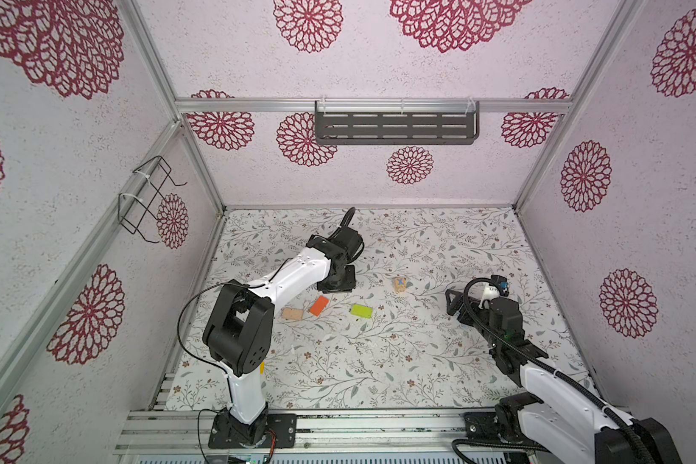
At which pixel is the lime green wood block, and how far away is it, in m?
(360, 310), 0.961 m
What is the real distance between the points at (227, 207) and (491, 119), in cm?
102.2
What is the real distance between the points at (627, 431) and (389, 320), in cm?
57.5
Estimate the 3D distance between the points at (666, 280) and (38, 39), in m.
1.327
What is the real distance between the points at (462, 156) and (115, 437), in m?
1.265
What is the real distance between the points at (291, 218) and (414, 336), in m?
0.625
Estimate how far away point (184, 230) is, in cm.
104.5
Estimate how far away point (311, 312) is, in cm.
95.4
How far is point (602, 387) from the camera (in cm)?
86.9
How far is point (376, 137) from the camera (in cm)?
95.8
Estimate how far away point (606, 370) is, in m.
0.855
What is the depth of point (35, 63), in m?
0.551
